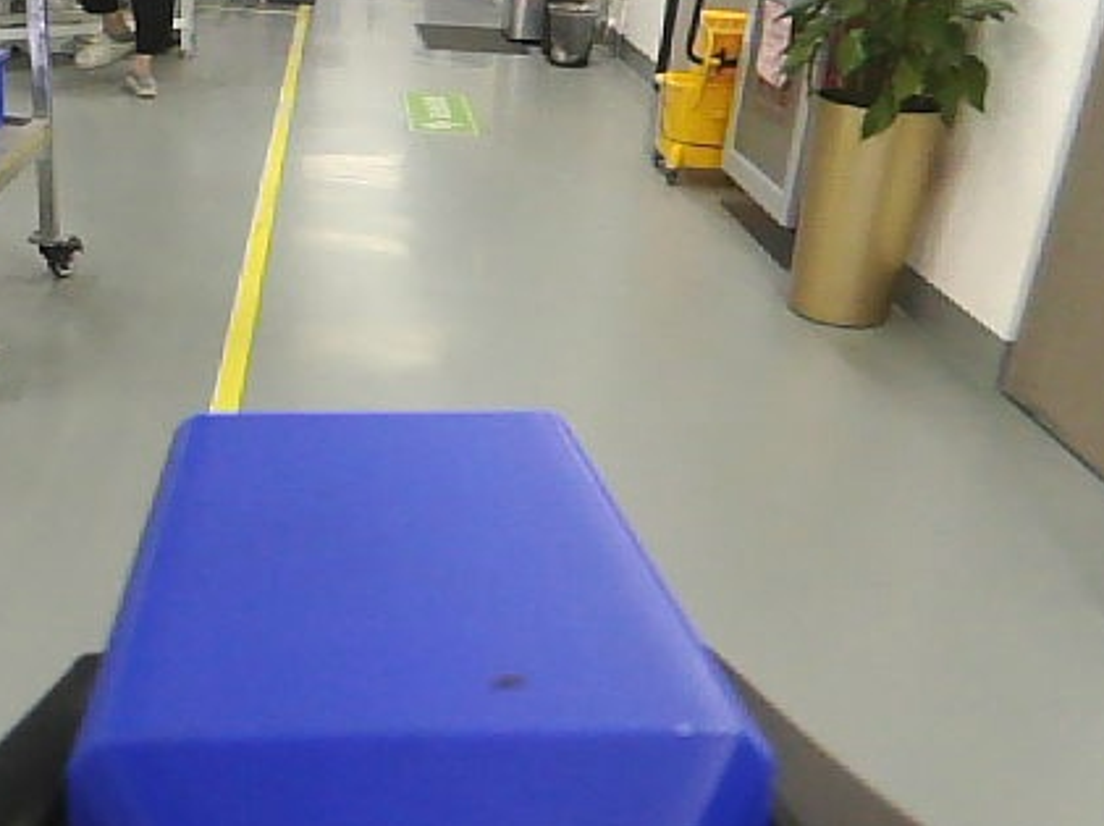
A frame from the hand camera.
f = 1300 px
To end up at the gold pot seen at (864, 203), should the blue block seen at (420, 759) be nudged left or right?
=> right
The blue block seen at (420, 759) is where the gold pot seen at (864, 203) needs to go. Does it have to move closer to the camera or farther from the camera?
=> closer
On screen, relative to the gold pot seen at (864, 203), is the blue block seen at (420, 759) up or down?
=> down
